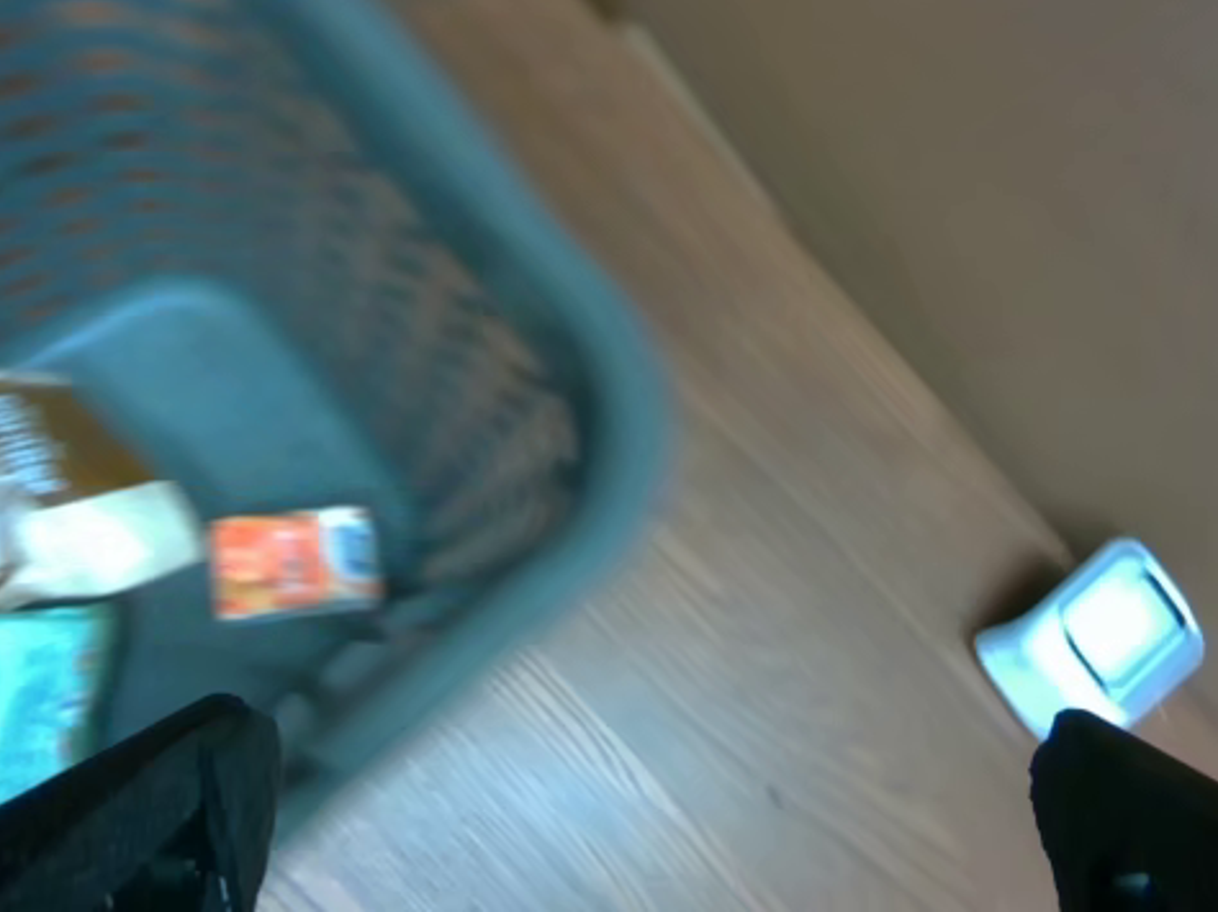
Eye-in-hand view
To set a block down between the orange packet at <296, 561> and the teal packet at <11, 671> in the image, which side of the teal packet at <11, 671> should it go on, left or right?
Right.

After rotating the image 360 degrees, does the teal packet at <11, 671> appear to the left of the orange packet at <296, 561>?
Yes.

